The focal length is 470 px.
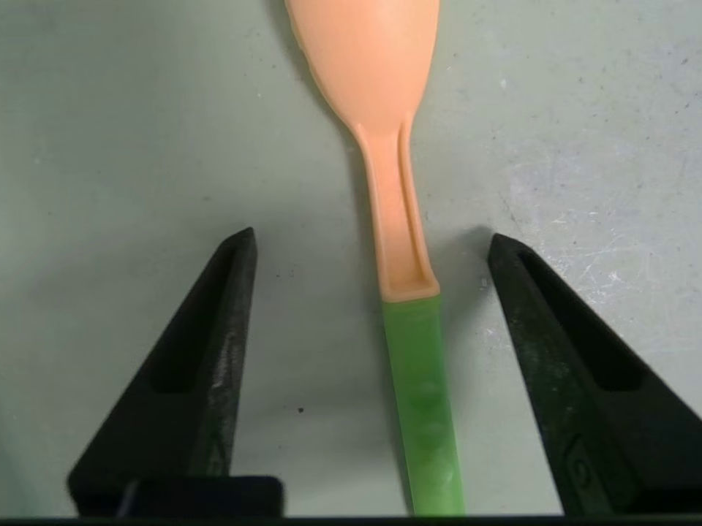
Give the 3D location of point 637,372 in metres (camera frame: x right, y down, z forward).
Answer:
(0.052, 0.020, 0.086)

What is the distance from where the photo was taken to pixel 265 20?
0.371 ft

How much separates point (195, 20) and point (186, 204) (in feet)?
0.147

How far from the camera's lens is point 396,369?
126mm

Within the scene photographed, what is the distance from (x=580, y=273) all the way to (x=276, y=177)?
84mm

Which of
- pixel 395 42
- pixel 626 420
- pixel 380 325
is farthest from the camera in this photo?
pixel 380 325

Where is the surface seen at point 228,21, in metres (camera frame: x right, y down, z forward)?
(-0.030, -0.058, 0.113)

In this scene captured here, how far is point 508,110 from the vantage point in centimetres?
11.8

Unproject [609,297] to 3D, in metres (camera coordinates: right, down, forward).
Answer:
(0.069, 0.009, 0.128)

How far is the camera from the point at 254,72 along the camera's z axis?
0.377ft

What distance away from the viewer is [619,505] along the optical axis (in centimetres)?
7.3

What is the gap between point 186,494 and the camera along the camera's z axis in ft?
0.204

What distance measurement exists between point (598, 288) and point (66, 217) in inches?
5.55

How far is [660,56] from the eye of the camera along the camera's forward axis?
11.8cm

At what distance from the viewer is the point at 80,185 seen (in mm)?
118

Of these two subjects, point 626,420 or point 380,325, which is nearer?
point 626,420

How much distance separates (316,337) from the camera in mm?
127

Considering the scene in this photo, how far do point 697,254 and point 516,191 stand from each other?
0.052 m

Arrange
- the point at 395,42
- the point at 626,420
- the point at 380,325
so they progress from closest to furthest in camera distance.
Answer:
the point at 626,420 < the point at 395,42 < the point at 380,325

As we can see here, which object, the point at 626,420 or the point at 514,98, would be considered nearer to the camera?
the point at 626,420

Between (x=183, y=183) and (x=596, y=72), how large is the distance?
10.7 cm

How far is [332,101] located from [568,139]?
0.198 ft

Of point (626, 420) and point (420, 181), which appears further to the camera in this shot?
point (420, 181)
